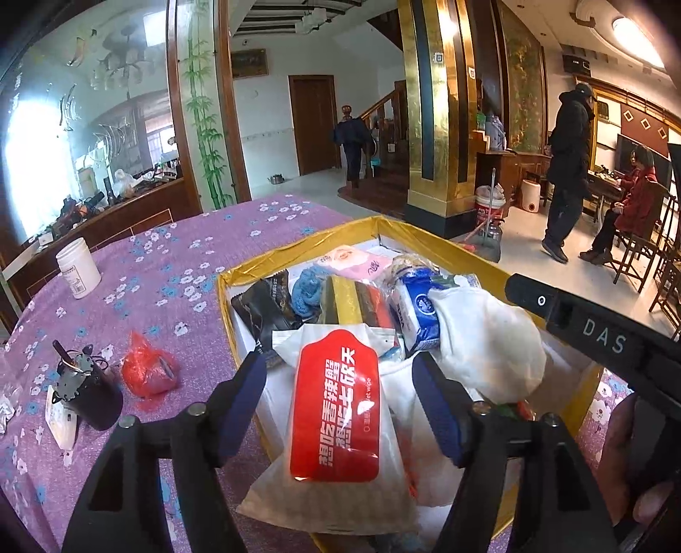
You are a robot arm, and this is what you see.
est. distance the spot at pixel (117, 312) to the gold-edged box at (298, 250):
31 cm.
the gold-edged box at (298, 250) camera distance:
32 cm.
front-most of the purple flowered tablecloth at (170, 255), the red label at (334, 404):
The red label.
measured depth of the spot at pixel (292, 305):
25 cm.
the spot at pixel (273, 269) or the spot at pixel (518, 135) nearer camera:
The spot at pixel (273, 269).
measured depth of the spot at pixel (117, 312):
30 cm.
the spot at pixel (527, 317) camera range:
17 cm.
